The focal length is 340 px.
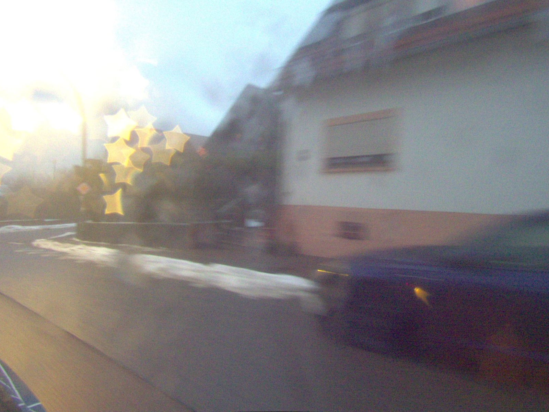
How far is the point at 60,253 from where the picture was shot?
12803mm

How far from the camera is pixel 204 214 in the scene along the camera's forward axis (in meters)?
13.4

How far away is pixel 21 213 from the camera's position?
111 ft

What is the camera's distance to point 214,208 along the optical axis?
13.8m

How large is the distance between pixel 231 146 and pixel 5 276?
18785mm

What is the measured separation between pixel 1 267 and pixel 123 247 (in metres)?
3.88

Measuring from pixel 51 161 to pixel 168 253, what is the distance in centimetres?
810

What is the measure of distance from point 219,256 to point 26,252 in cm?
913

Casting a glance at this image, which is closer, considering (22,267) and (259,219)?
(22,267)

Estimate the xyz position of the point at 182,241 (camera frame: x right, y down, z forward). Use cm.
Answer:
(-311, 116, 1156)

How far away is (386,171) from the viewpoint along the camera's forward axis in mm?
7944

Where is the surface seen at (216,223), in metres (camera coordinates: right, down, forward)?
(-2.01, 0.58, 11.98)

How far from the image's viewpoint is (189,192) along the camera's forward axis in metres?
12.4

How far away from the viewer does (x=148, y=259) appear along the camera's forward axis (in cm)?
942

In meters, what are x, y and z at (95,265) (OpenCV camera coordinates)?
(-5.11, 1.64, 9.85)

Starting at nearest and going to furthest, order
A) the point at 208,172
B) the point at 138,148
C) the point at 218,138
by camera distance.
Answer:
the point at 208,172
the point at 218,138
the point at 138,148

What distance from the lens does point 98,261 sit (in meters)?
10.3

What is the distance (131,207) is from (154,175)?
2.34m

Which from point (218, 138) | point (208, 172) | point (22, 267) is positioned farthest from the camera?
point (218, 138)

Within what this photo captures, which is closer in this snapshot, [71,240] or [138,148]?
[71,240]

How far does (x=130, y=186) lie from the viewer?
16.2 meters

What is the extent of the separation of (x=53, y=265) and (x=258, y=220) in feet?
22.8

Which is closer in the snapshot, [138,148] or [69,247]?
[69,247]
